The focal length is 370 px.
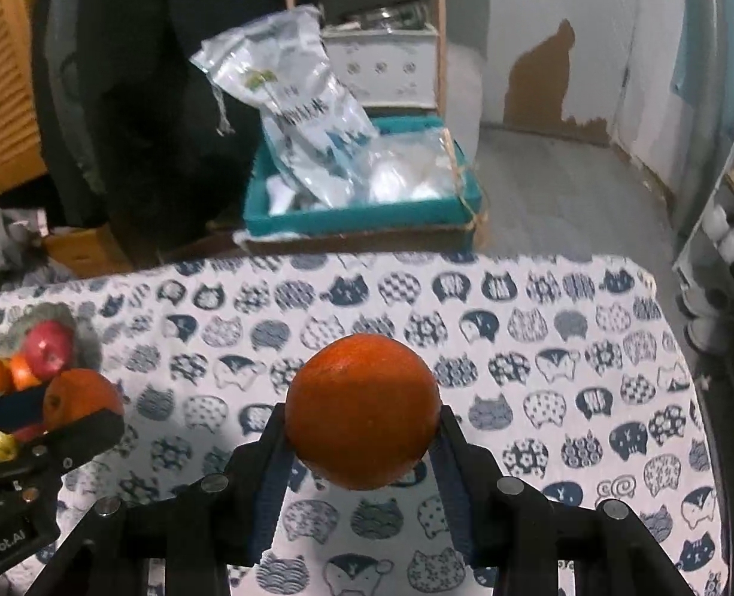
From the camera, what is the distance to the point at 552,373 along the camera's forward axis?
31.3 centimetres

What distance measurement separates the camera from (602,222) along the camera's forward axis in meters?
1.062

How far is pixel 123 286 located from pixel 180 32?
1.377ft

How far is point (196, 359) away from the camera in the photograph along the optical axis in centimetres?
33.3

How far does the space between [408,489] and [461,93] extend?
1.039 m

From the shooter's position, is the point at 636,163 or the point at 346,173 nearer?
the point at 346,173

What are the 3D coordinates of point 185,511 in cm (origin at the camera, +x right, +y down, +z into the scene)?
(-3.8, 4.3, 6.0)

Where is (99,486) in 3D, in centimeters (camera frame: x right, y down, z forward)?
(-23.5, 16.0, 22.9)

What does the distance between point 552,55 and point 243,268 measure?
1.558 metres

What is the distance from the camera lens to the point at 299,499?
0.256m

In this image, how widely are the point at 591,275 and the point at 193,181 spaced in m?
0.690

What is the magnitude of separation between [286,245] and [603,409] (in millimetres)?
460

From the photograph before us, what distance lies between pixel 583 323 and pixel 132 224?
73.5 centimetres

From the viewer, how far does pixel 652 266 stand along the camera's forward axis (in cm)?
92.2

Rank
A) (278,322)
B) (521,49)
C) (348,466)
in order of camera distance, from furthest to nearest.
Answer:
(521,49) → (278,322) → (348,466)

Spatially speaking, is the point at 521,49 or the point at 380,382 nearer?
the point at 380,382

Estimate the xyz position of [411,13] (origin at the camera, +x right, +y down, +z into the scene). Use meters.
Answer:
(0.097, -0.624, 0.627)

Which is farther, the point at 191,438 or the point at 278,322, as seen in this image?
the point at 278,322

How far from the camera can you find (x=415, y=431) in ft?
0.306

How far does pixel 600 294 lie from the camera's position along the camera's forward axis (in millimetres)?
350

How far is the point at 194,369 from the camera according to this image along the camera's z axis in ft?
1.069

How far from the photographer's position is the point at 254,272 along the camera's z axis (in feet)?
1.275

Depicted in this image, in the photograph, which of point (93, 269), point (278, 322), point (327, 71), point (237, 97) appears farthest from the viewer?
point (93, 269)
